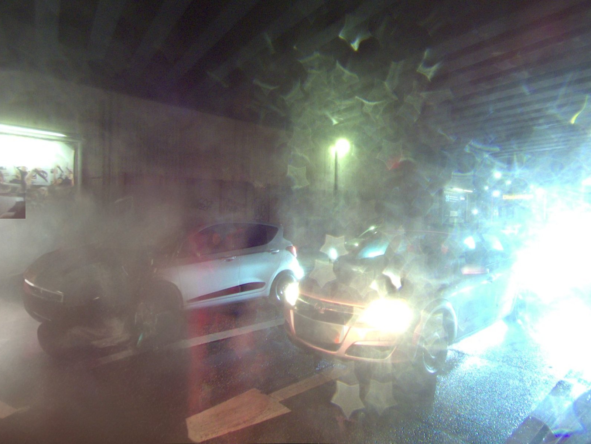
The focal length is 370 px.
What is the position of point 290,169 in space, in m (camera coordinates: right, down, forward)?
(-0.22, -2.02, 14.74)

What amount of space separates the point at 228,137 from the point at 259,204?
263 centimetres

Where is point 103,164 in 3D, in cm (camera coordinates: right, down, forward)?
(-532, -154, 1011)

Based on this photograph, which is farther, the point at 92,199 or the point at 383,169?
the point at 383,169

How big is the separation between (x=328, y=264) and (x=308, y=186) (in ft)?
36.3

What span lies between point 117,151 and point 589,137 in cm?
2011

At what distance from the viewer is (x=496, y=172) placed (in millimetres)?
63685

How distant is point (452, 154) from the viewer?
22.6 m

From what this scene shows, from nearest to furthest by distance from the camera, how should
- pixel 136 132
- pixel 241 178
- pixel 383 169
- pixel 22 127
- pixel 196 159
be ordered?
pixel 22 127, pixel 136 132, pixel 196 159, pixel 241 178, pixel 383 169

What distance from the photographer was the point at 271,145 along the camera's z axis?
1404 centimetres

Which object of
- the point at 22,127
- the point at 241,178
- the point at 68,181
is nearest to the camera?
the point at 22,127

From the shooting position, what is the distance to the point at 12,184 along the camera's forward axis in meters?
8.65

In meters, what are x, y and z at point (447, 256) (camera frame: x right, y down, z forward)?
(1.69, 0.37, 4.09)

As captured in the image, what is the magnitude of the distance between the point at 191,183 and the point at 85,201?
3144mm

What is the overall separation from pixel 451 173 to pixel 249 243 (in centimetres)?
2197

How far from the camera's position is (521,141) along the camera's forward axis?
724 inches

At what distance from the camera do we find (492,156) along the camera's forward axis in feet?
74.9

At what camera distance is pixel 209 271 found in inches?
213

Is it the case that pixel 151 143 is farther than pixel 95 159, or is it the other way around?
pixel 151 143

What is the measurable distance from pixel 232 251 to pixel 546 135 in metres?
17.0

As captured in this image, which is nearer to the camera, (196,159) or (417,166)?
(196,159)

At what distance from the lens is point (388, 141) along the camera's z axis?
18.8 meters

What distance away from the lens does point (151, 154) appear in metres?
11.0
